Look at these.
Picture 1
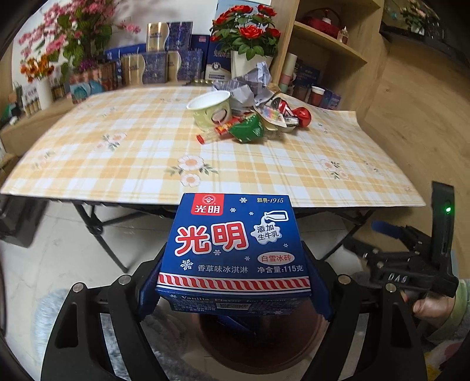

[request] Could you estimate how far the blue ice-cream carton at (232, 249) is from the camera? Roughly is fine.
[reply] around 0.10 m
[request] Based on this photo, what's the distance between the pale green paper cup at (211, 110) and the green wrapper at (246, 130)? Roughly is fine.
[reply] around 0.07 m
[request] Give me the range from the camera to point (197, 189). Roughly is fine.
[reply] around 0.23 m
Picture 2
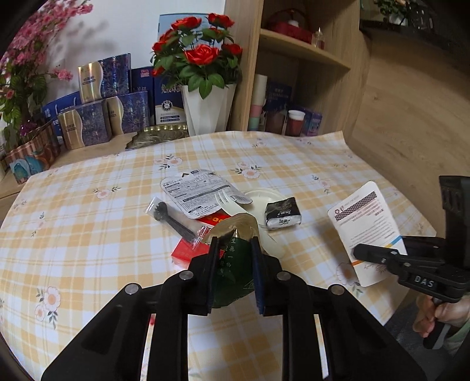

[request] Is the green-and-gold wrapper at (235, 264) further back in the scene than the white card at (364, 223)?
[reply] no
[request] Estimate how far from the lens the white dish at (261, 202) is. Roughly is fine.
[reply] around 0.31 m
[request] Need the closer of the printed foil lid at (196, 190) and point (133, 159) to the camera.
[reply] the printed foil lid at (196, 190)
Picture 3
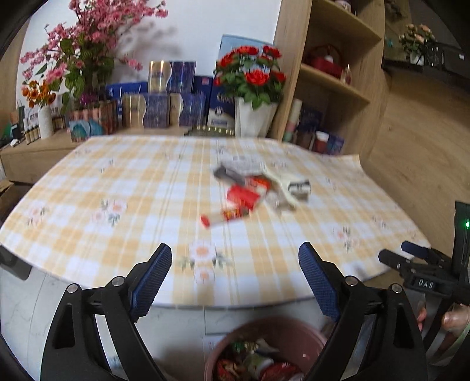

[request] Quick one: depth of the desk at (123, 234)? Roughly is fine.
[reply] around 0.23 m
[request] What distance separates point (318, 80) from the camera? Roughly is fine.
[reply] around 0.66 m
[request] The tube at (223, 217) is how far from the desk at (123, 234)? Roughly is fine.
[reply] around 0.16 m
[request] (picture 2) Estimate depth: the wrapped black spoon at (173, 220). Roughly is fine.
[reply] around 0.23 m
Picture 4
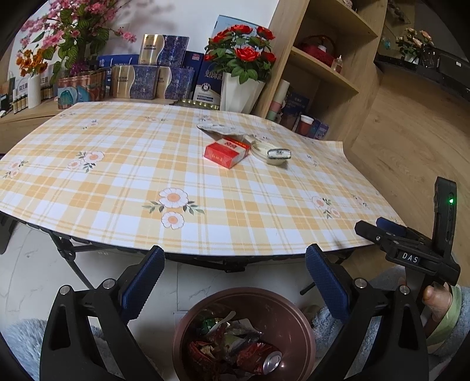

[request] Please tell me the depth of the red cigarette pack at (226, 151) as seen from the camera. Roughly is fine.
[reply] around 0.32 m
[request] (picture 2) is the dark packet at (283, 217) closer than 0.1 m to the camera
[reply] no
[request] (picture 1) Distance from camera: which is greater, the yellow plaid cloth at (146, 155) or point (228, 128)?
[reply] point (228, 128)
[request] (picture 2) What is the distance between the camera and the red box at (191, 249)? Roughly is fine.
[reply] around 0.20 m
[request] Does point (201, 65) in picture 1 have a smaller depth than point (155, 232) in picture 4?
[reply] no
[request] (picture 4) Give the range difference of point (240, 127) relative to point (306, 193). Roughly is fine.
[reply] around 0.21 m
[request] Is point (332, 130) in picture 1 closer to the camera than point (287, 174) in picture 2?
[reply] no
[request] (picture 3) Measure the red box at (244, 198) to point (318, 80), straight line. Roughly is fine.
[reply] around 0.75 m
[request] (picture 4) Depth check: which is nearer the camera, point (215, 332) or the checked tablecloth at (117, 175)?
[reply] the checked tablecloth at (117, 175)
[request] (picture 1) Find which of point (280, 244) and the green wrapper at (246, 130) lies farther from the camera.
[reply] the green wrapper at (246, 130)
